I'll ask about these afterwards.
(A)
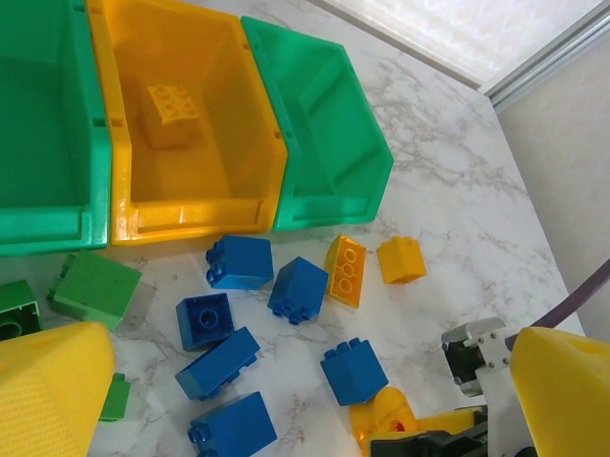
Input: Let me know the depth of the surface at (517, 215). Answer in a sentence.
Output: The distance from the camera to the surface at (517, 215) comes out to 64.3 centimeters.
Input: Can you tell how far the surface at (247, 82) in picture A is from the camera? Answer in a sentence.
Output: From where the picture was taken, the surface at (247, 82) in picture A is about 31.8 centimeters away.
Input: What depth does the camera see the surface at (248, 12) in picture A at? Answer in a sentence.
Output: Judging by eye, the surface at (248, 12) in picture A is 48.1 centimeters from the camera.
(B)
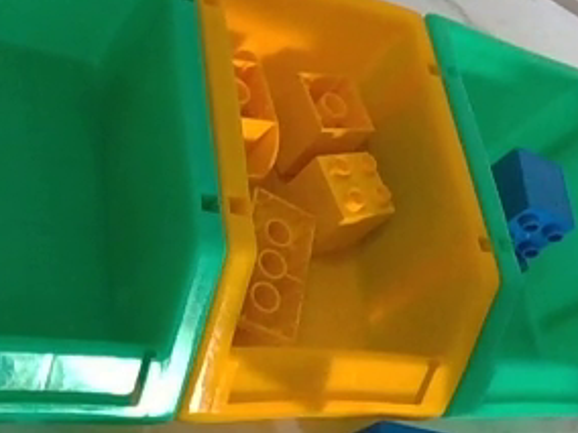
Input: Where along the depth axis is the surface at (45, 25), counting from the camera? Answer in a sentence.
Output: The surface at (45, 25) sits 32.9 centimeters from the camera.
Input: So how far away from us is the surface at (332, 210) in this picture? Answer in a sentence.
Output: Relative to the camera, the surface at (332, 210) sits at a depth of 34.3 centimeters.
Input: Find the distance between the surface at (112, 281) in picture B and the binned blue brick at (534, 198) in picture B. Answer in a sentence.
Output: The distance separating the surface at (112, 281) in picture B and the binned blue brick at (534, 198) in picture B is roughly 19.8 centimeters.
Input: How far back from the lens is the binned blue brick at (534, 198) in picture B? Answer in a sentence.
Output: The z-distance from the camera to the binned blue brick at (534, 198) in picture B is 37.3 centimeters.
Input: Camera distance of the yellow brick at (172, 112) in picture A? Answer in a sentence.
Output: The depth of the yellow brick at (172, 112) in picture A is 30.0 centimeters.
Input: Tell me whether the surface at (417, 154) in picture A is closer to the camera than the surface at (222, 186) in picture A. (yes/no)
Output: no
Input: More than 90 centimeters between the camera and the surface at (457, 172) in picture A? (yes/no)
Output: no
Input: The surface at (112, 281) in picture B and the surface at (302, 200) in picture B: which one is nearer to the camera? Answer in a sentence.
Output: The surface at (112, 281) in picture B and the surface at (302, 200) in picture B differ in depth, and the closer of them is the surface at (112, 281) in picture B.
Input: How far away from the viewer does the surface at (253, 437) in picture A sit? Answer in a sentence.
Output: Measured from the camera, the surface at (253, 437) in picture A is 24.5 centimeters away.
